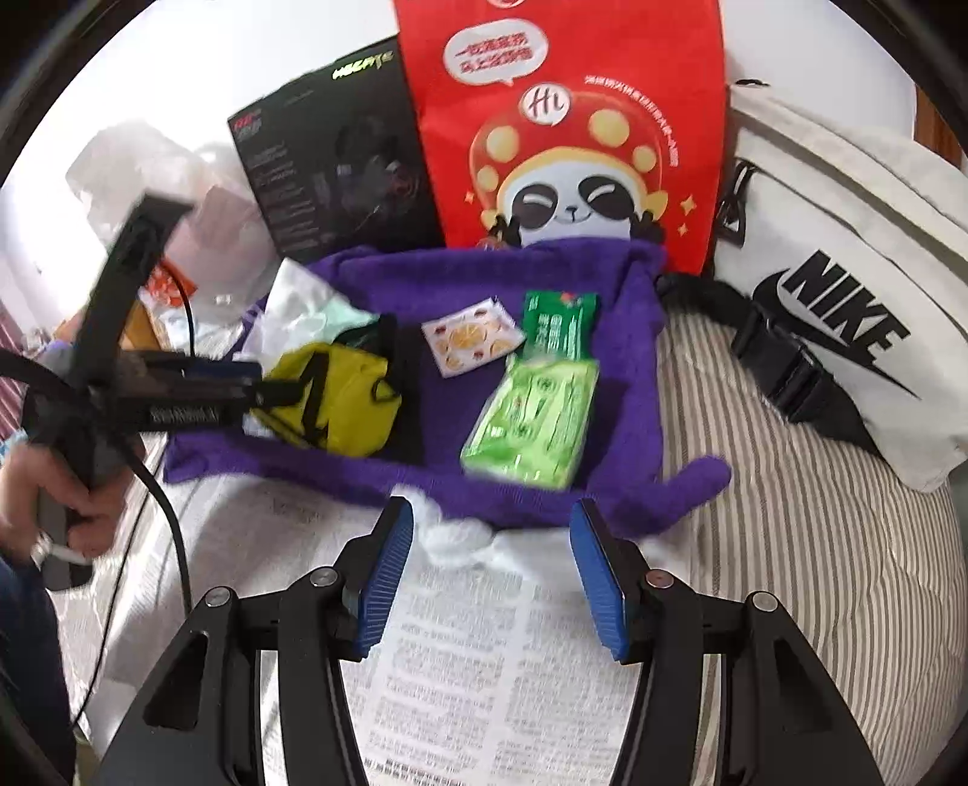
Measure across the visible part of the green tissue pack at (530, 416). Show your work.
True size ≈ 5.4 cm
Edge pixels: (484, 407), (586, 428)
Apparent size = √((586 − 484)² + (428 − 407)²) = 104 px
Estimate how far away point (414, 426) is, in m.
0.223
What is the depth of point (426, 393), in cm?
23.8
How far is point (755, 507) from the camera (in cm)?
15.9
